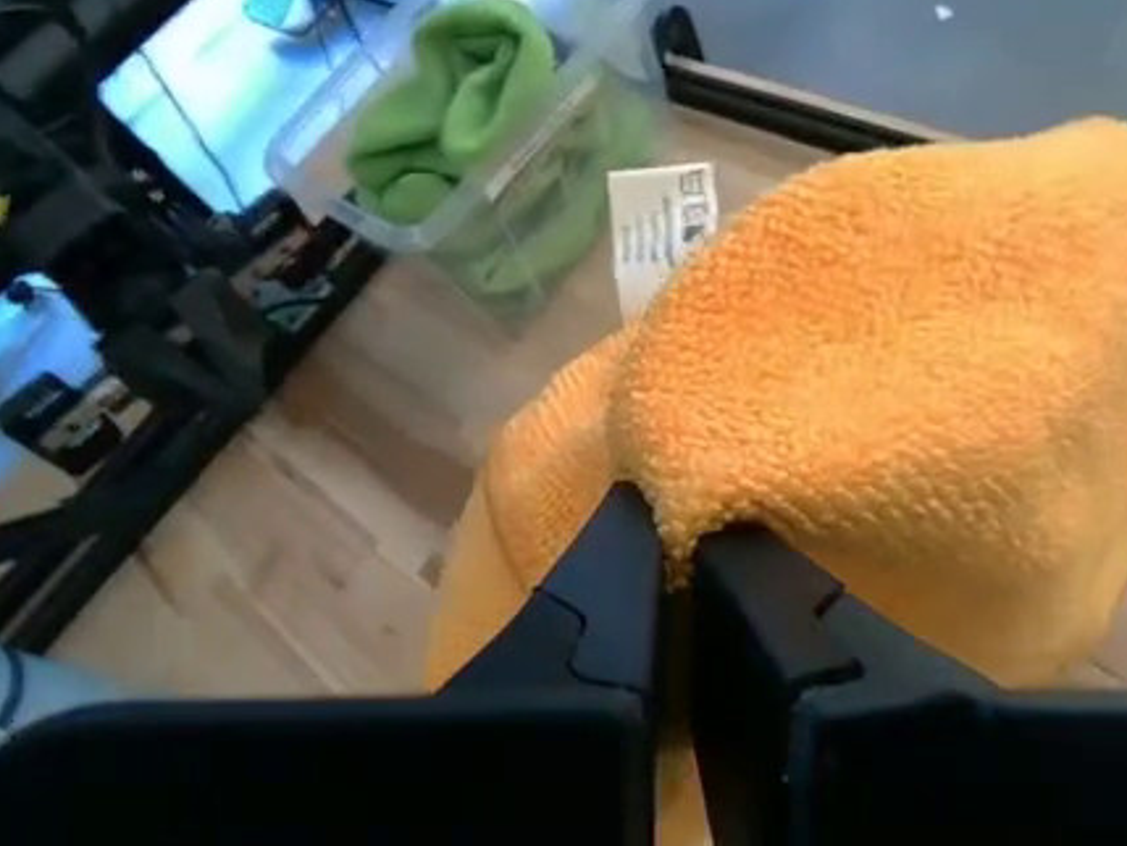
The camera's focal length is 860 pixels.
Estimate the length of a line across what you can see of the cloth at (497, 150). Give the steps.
Physical span ≈ 17.2 cm
Edges: (409, 76), (598, 235)
Span in pixels = √((598 − 409)² + (235 − 76)²) = 247 px
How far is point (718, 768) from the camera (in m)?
0.08
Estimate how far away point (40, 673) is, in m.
0.48
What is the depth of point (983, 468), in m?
0.10
